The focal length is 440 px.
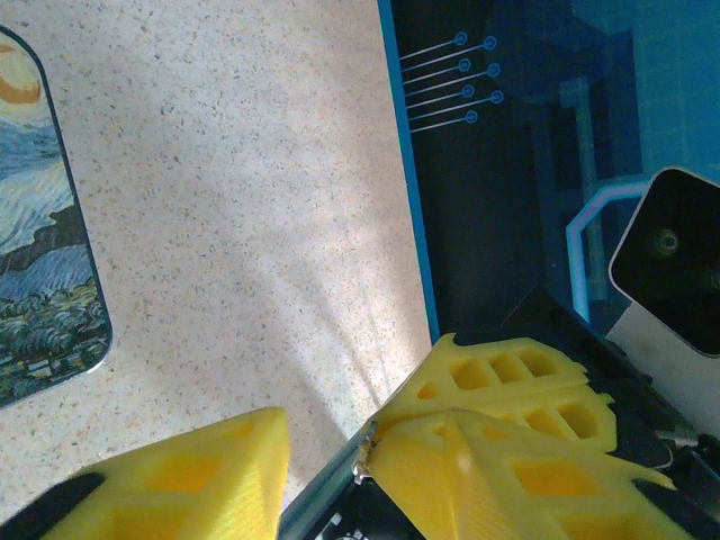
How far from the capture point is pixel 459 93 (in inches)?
25.29

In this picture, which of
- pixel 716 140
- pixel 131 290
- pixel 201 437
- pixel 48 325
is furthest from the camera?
pixel 716 140

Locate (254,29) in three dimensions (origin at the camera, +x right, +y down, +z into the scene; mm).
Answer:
(-91, -208, 377)

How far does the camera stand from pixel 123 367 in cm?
25.5

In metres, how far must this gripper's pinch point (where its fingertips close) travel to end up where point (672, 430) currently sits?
0.085

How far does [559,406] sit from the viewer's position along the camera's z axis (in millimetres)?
115

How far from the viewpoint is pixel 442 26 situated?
63.6 cm

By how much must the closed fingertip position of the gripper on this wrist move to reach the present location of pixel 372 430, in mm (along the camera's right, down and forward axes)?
(2, 4, 10)

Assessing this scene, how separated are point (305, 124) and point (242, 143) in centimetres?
9.6

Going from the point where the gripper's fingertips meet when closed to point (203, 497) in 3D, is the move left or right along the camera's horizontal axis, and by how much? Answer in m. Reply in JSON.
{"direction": "left", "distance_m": 0.022}

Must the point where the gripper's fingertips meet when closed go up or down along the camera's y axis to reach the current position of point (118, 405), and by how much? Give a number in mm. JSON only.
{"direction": "down", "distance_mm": 44}

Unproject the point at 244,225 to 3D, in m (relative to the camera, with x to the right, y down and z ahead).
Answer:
(-0.092, -0.035, 0.350)

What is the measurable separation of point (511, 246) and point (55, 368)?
598mm

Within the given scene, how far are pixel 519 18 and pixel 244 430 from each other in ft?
2.200

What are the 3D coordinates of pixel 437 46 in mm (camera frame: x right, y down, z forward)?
(114, -330, 646)

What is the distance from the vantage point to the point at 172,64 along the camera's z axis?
0.301 metres

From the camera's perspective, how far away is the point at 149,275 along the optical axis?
0.898 ft

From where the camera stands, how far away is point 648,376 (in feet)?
0.467

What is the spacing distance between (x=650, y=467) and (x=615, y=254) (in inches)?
2.62

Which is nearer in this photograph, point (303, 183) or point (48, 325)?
point (48, 325)

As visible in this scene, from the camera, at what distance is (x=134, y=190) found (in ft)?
0.886

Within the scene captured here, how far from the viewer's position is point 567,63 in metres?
0.570

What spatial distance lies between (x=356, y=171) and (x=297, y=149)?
11.1cm

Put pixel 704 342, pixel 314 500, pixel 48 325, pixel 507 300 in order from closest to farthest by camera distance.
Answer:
pixel 704 342 → pixel 48 325 → pixel 314 500 → pixel 507 300

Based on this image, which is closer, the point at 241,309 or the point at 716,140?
the point at 241,309

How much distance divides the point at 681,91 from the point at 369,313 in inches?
17.98
